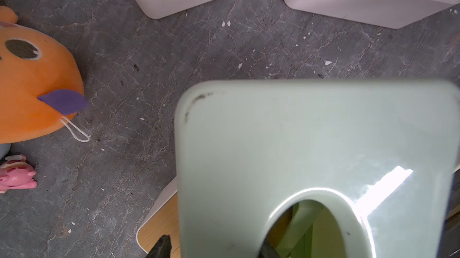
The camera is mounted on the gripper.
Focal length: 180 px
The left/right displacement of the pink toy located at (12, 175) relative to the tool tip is 256 millimeters to the left.
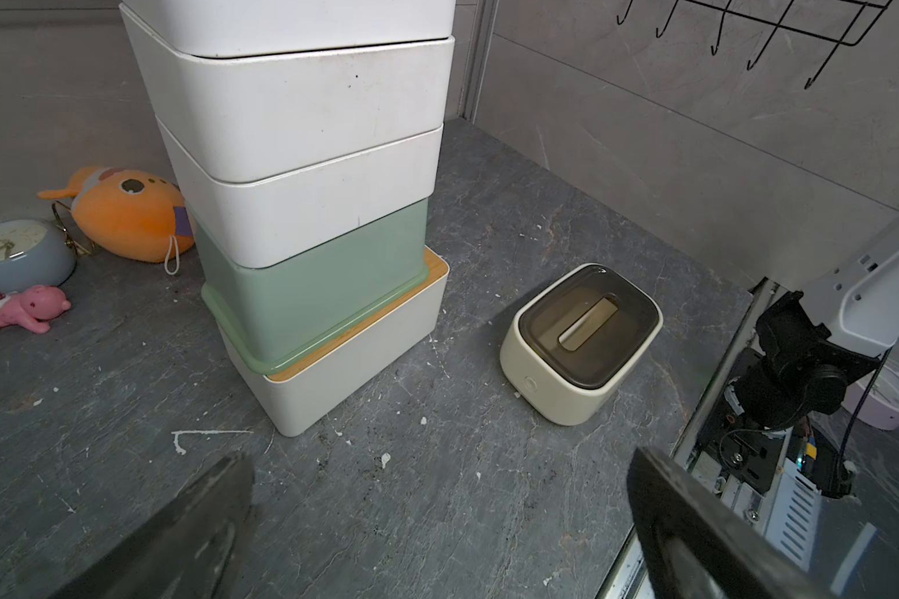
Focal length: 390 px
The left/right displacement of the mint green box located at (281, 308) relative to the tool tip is 119 millimeters to the left.
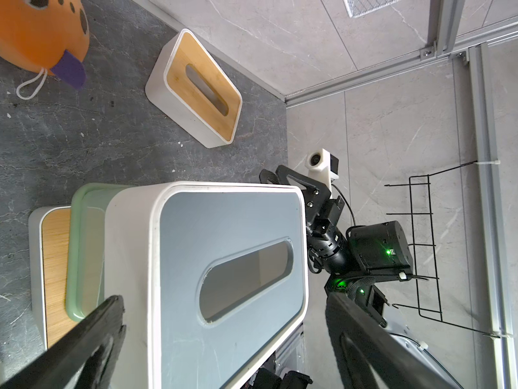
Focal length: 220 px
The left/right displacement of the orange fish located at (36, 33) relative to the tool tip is 178 millimeters to the left.
